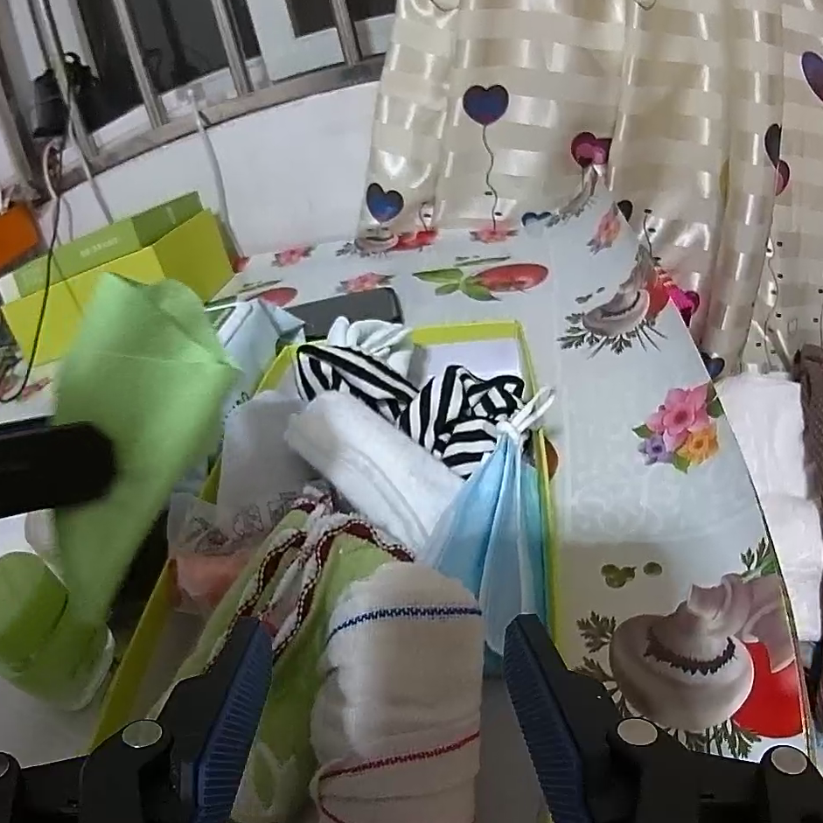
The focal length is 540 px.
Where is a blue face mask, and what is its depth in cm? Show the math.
Position in the image: (496, 525)
Endpoints: (435, 531), (545, 533)
Size in pixels = √((545 − 435)² + (533 − 531)²) = 110 px
True size ≈ 3.9 cm
Distance from the camera = focal length × true size ÷ size in pixels = 540 × 3.9 ÷ 110 = 19.1 cm
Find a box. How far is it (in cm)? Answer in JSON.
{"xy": [519, 784], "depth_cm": 15.0}
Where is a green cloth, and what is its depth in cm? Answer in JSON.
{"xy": [142, 385], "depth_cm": 12.6}
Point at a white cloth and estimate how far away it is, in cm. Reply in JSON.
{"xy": [369, 455], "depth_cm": 21.9}
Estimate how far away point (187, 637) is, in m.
0.200
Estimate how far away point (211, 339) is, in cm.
13.7
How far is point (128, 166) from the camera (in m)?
0.583
